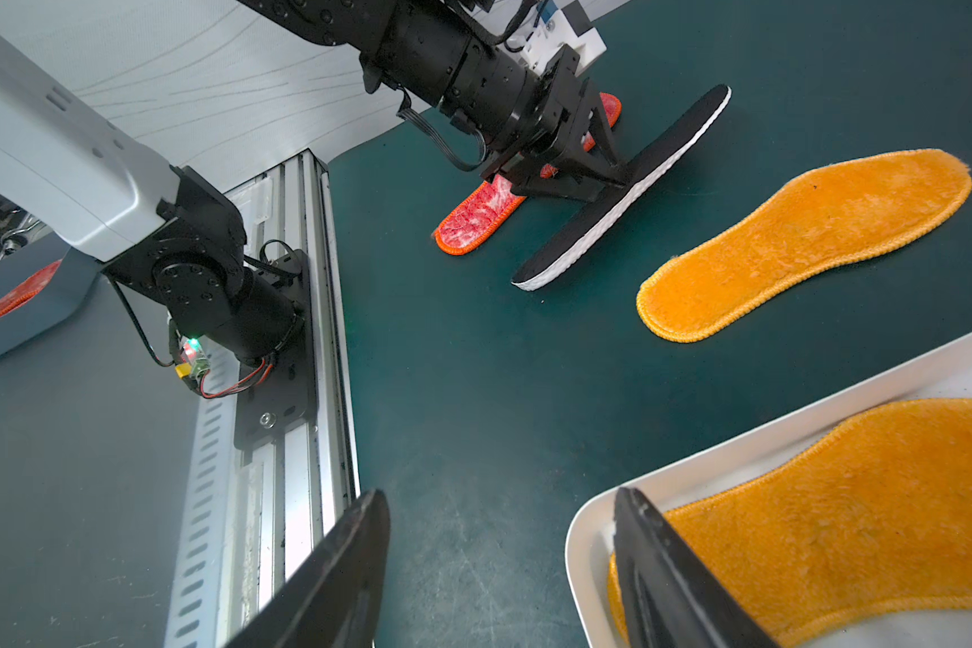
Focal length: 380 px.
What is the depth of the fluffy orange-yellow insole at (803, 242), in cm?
30.0
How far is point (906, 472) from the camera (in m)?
0.18
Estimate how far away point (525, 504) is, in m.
0.24
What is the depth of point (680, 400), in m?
0.25
